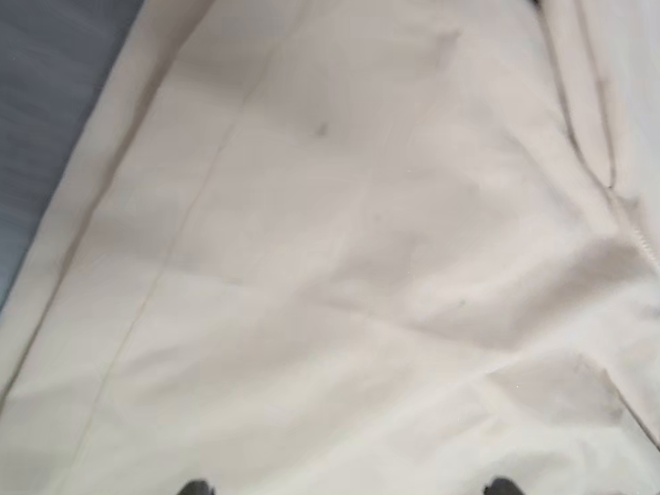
Query: What's the depth of the spot at pixel 540,33 in this frame (inches)? Digits only.
Result: 7
Query: Depth reading at the spot at pixel 634,15 (inches)? Digits only.
Result: 8
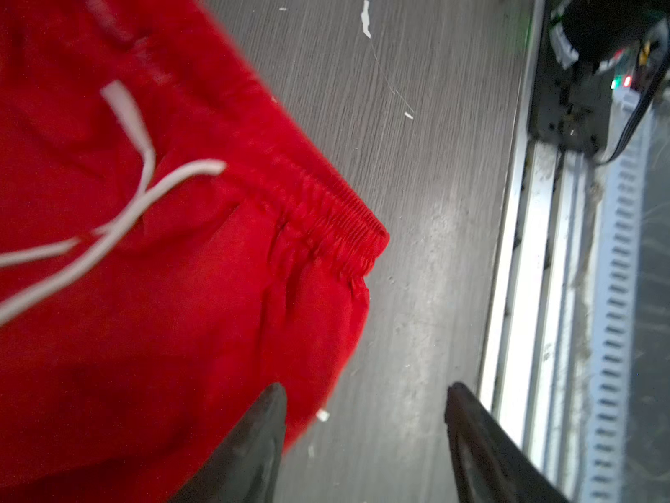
Query: What's the depth of the spot at pixel 430,427 in this frame (inches)? Digits only.
Result: 9
Query: Depth reading at the spot at pixel 394,36 (inches)? Digits only.
Result: 10
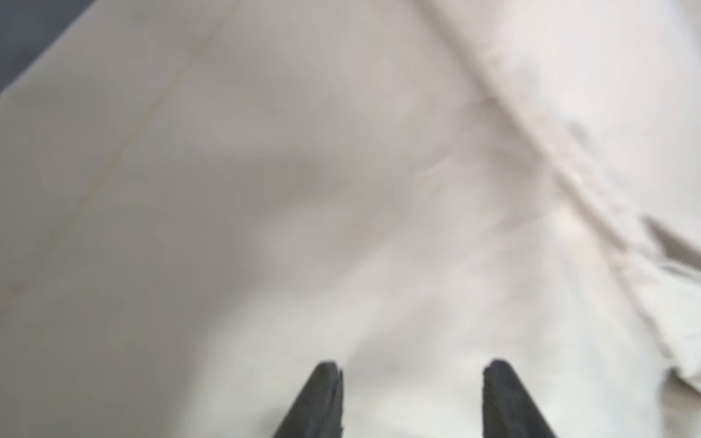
Query: What's the depth of the spot at pixel 215,49 in this frame (inches)? Digits only.
Result: 5
Query: Depth reading at the spot at pixel 23,319 (inches)? Digits only.
Result: 5
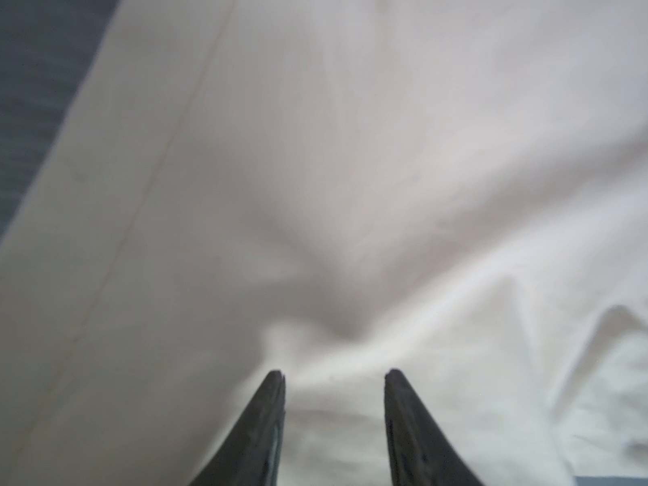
Query: What's the depth of the spot at pixel 58,89 in this frame (inches)? Digits only.
Result: 3
Query: Depth reading at the spot at pixel 448,36 (inches)? Digits only.
Result: 4
